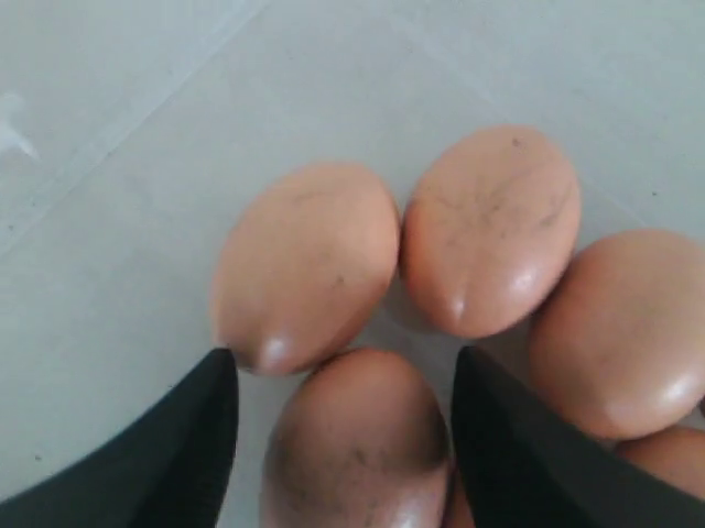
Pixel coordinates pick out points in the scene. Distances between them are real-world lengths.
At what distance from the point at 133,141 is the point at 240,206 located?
0.039 meters

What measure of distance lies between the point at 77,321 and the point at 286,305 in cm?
7.9

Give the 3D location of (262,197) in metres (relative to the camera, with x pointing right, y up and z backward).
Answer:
(-0.021, 0.011, -0.130)

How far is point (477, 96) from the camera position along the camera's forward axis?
7.07 inches

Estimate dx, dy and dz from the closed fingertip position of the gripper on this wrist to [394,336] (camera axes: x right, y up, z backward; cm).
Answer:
(1.4, 0.4, -4.0)

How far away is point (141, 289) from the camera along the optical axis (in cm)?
16.1

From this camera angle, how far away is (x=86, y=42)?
0.170 metres

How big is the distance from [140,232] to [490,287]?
10.4cm

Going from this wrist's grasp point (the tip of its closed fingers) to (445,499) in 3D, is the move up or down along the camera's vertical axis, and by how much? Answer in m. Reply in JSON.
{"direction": "down", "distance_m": 0.021}

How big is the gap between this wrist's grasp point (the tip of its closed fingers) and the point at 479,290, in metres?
0.037

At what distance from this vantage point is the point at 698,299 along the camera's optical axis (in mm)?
126

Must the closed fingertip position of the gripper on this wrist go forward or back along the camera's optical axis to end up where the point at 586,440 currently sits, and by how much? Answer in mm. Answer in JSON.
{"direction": "back", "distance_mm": 40}

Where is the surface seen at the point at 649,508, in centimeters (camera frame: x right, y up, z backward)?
(3.4, -3.0, -6.2)

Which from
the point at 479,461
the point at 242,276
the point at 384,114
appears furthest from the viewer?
the point at 384,114

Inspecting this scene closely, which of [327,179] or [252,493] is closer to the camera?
[327,179]

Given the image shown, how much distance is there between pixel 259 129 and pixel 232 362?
8.8 cm

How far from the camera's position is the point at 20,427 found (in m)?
0.151

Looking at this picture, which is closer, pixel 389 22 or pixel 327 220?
pixel 327 220

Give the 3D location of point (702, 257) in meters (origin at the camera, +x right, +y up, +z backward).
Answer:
(0.084, -0.004, -0.131)

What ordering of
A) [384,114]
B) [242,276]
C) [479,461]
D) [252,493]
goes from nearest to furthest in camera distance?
[479,461]
[242,276]
[252,493]
[384,114]

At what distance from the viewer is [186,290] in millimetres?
162

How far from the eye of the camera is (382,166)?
17.3cm

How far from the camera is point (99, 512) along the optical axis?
63 millimetres

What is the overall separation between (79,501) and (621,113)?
183 mm

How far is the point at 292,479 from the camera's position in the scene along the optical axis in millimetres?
106

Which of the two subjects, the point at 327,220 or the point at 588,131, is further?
the point at 588,131

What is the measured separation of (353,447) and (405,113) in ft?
0.362
